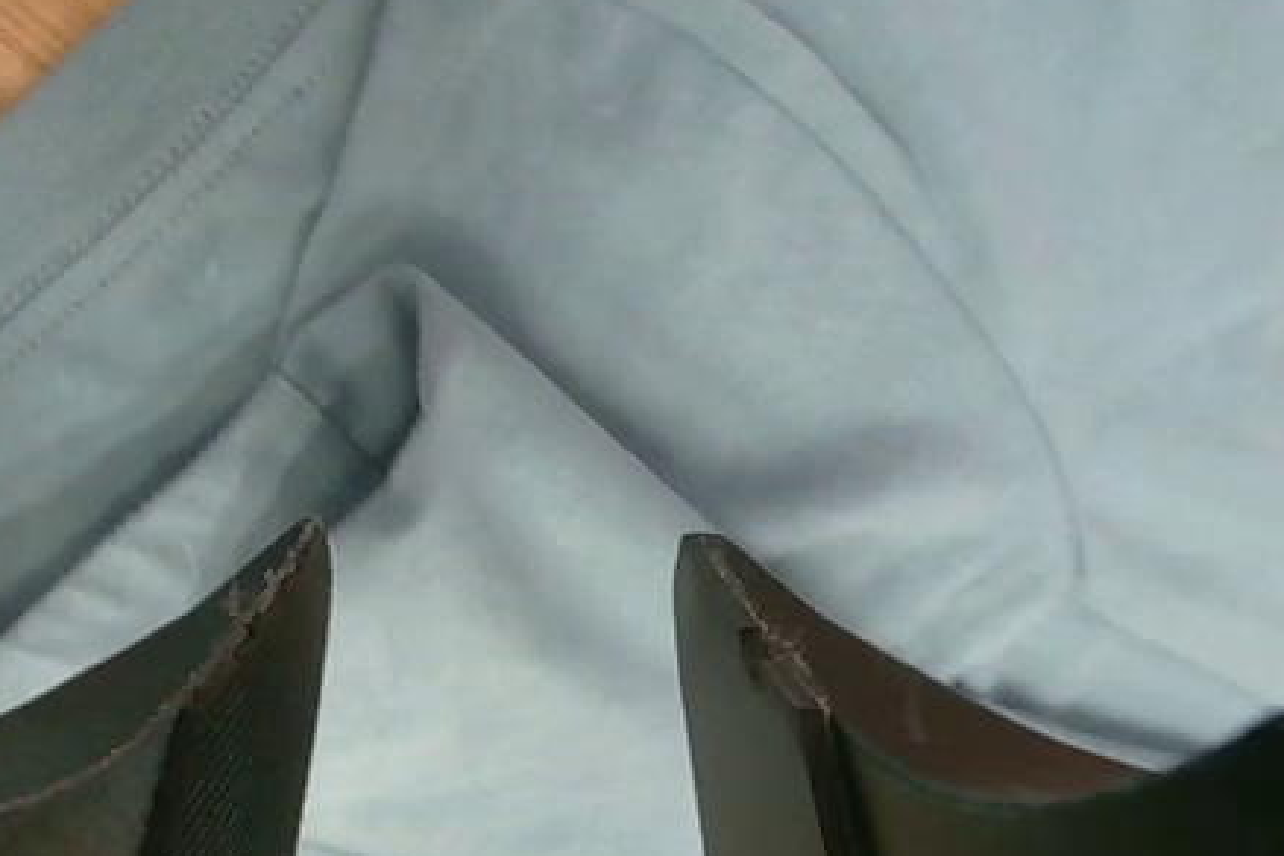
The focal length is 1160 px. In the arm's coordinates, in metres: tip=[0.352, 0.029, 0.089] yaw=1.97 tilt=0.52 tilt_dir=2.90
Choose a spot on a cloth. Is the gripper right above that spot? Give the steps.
Cloth: pixel (831, 133)
Where the gripper would land: (394, 359)
Error right in the image ~ 0.080 m
Error up in the image ~ 0.036 m
Image right, in the arm's axes = (cos(yaw), sin(yaw)) = (cos(1.97), sin(1.97)) = (-0.389, 0.921)
Image up, in the arm's axes = (-sin(yaw), cos(yaw)) = (-0.921, -0.389)
Move = error right * image right + error up * image up = 0.080 * (-0.389, 0.921) + 0.036 * (-0.921, -0.389) = (-0.064, 0.060) m
New position = tip + move = (0.352, 0.029) + (-0.064, 0.060) = (0.288, 0.089) m
Distance to move = sqrt((-0.064)**2 + 0.060**2) = 0.088 m
Lined up (within 0.02 m)? 0.088 >= 0.02, so no
